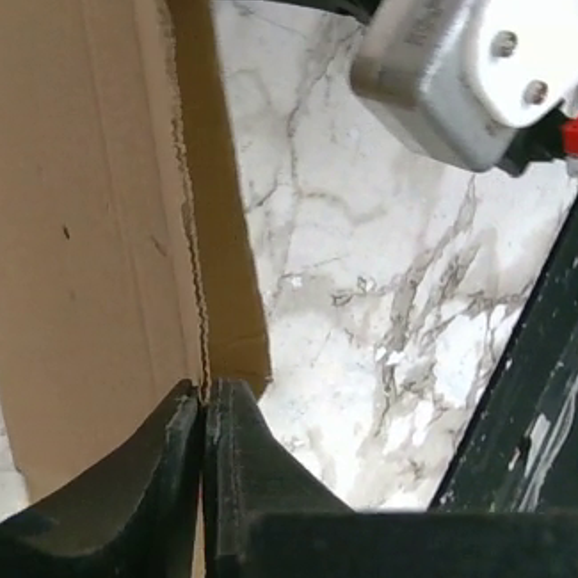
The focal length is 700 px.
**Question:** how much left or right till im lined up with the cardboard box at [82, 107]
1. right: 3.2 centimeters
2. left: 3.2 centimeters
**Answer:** 2

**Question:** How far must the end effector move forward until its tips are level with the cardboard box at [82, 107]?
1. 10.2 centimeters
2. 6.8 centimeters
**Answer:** 2

